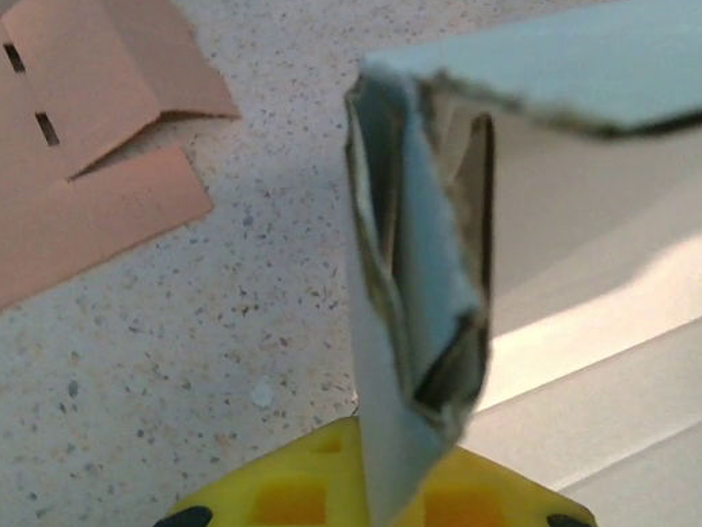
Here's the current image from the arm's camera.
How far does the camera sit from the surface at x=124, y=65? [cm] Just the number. 22.2
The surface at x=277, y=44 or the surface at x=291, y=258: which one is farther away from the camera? surface at x=277, y=44
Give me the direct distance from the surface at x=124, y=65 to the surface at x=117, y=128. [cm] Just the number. 2.9
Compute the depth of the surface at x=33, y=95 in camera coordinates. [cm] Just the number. 22.8
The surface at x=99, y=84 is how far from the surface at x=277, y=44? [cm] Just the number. 8.9
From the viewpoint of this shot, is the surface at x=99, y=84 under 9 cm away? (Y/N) N
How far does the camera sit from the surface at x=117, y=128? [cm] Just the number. 21.4
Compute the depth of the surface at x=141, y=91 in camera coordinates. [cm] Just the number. 21.6
